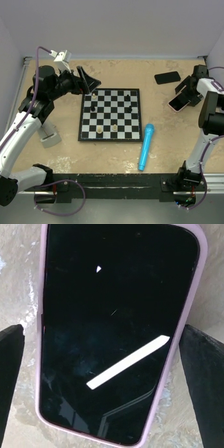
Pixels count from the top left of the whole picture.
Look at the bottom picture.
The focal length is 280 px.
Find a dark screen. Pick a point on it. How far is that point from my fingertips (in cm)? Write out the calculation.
Where the fingertips would meet: at (98, 346), depth ≈ 14.8 cm
Dark screen: at (116, 320), depth ≈ 14.4 cm
Ahead = object depth - fingertip depth = 14.4 - 14.8 = -0.4 cm
Right of the fingertips ≈ 0.9 cm
Down from the fingertips ≈ -1.4 cm
Distance = √(ahead² + right² + down²) = √((-0.4)² + 0.9² + (-1.4)²) = 1.7 cm
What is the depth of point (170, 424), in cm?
18.5
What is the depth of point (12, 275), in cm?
15.8
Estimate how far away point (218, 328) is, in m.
0.15
